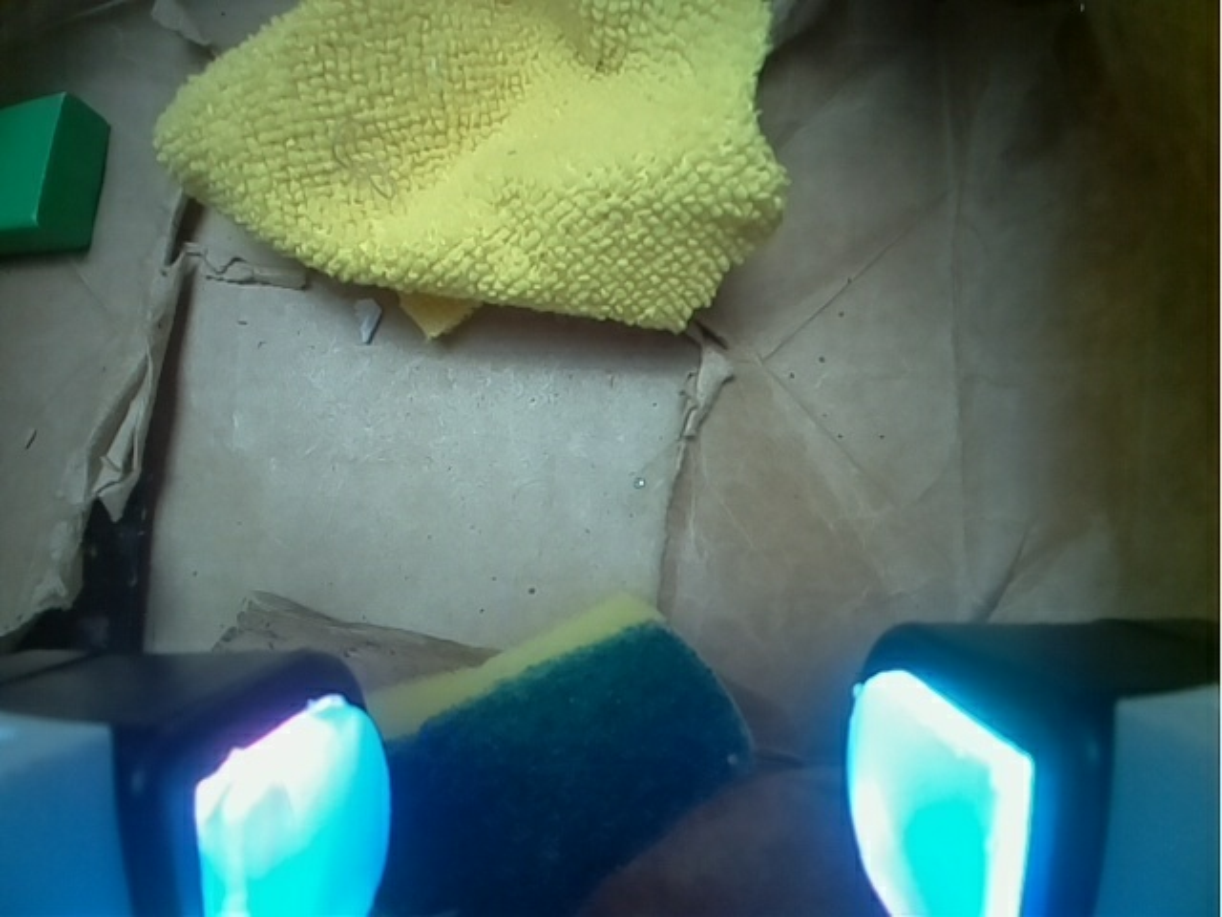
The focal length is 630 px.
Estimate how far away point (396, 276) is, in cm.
10.0
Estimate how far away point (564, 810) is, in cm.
8.1
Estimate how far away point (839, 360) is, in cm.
12.2
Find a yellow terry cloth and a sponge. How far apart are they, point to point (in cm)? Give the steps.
Yellow terry cloth: at (541, 153), depth ≈ 9.5 cm
Sponge: at (545, 763), depth ≈ 8.2 cm
Difference across the image ≈ 8.7 cm
Depth difference = 9.5 - 8.2 = 1.3 cm
Total distance = sqrt(difference across the image^2 + depth difference^2) = sqrt(8.7^2 + 1.3^2) = 8.8 cm
